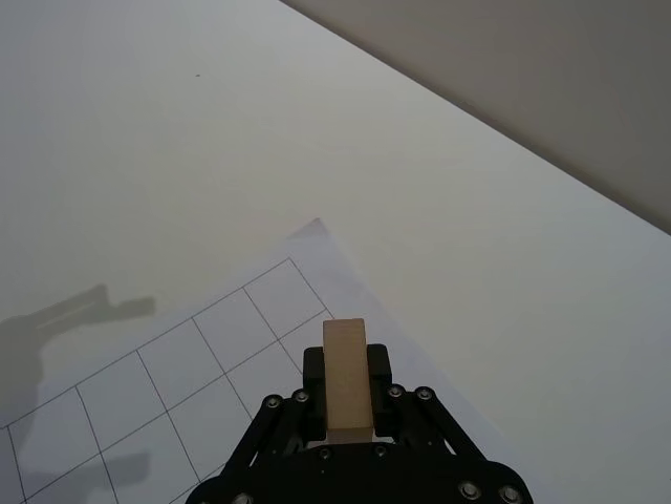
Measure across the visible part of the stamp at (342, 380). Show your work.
Real size ≈ 1.7 cm
Edge pixels: (325, 381), (369, 379)
Apparent size = √((369 - 325)² + (381 - 379)²) = 44 px
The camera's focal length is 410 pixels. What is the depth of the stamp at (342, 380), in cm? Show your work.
Distance from the camera = focal length × real size / apparent size = 410 × 1.7 / 44 = 15.8 cm
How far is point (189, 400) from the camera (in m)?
0.210
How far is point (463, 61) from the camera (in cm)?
32.1
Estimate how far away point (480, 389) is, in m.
0.212
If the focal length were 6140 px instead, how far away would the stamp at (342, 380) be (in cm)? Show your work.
Distance from the camera = focal length × real size / apparent size = 6140 × 1.7 / 44 = 237.2 cm
